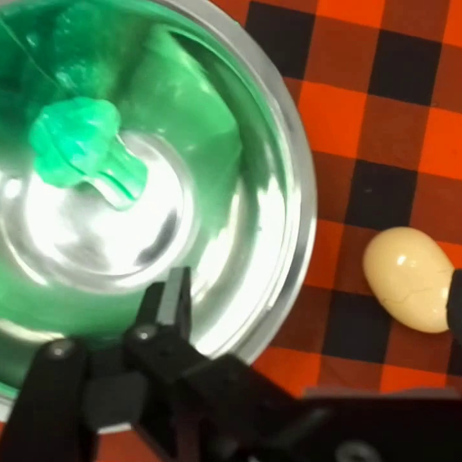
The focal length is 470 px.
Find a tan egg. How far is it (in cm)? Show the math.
Location: (406, 264)
Edges: (402, 322), (412, 228)
Size in the image = √((412 − 402)² + (322 − 228)²) = 95 px
True size ≈ 5.3 cm
Distance from the camera = focal length × true size ÷ size in the image = 470 × 5.3 ÷ 95 = 26.2 cm
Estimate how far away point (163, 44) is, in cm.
22.7
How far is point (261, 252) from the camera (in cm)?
22.9
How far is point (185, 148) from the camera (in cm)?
27.0
